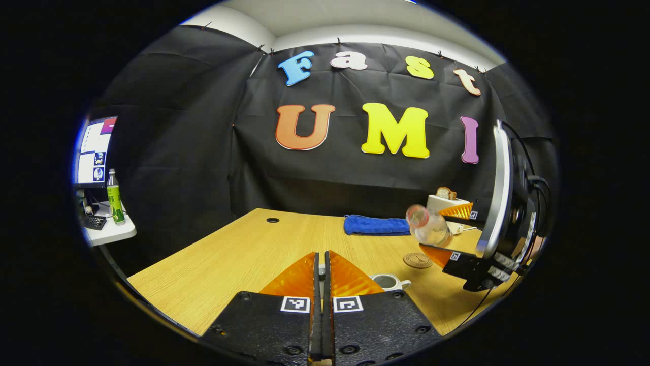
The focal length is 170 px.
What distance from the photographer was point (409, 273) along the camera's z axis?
0.286 m

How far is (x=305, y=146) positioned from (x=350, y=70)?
602 mm

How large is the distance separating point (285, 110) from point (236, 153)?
1.227 ft

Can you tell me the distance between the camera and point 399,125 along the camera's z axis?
679mm

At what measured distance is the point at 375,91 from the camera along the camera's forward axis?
0.694 meters

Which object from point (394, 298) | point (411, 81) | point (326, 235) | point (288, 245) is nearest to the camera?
point (394, 298)

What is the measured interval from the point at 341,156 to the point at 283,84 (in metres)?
0.640

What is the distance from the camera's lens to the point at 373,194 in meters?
0.714

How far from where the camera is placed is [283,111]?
2.534 feet

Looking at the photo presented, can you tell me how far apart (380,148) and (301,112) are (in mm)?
452

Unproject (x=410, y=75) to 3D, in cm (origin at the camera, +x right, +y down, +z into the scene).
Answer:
(51.7, -75.9, 64.7)

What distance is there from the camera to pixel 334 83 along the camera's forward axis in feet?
2.433

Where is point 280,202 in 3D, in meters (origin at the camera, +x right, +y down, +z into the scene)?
(-0.218, 0.087, 0.790)

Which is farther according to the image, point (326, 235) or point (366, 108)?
point (366, 108)

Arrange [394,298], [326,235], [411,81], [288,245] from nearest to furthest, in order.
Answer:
1. [394,298]
2. [288,245]
3. [326,235]
4. [411,81]

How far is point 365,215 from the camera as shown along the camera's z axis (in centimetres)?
73.6

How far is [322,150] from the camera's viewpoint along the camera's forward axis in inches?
29.40

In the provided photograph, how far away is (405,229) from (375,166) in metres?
0.343

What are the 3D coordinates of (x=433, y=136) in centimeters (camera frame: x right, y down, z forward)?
(54.9, -28.4, 64.5)

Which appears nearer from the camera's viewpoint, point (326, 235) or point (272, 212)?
point (326, 235)

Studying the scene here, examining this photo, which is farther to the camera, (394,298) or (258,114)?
(258,114)

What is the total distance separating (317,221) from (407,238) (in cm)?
36.6

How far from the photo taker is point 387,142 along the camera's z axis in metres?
0.696
